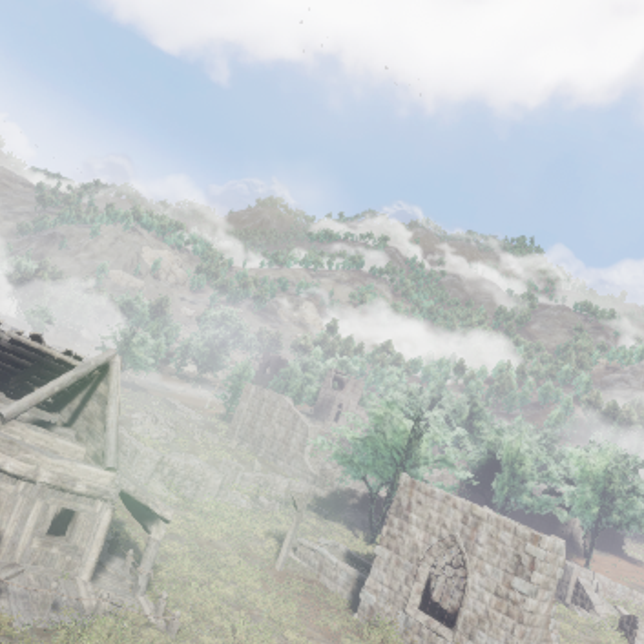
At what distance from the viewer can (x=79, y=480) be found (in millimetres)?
17089

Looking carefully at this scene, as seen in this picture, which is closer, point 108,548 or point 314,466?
point 108,548

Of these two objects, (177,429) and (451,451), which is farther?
(177,429)

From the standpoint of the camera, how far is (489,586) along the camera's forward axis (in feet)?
72.9

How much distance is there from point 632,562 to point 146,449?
1898 inches

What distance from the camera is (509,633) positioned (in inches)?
840

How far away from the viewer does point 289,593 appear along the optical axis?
24453mm

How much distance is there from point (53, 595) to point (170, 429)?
128 ft

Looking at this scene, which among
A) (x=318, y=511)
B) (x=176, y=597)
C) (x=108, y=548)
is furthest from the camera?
(x=318, y=511)

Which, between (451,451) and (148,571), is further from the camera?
(451,451)

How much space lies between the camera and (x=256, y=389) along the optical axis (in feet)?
202

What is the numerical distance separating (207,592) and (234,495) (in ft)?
63.9

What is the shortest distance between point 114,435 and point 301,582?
41.3 feet

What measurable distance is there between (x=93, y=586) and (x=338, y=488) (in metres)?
33.4

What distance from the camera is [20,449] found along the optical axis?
16.1m

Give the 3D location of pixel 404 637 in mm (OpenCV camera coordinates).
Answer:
(2820, 11418, 23331)

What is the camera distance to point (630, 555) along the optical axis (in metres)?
68.5

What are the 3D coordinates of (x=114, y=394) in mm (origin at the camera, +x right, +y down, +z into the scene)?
(-7244, 2464, 19925)

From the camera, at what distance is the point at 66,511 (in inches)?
758

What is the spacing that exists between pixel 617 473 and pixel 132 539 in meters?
40.2

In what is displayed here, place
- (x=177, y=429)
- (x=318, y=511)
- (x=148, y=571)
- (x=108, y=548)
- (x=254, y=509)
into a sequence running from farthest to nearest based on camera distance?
(x=177, y=429)
(x=318, y=511)
(x=254, y=509)
(x=108, y=548)
(x=148, y=571)

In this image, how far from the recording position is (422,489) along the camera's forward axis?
24.9m

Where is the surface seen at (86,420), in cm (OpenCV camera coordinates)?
(-855, 349, 2083)
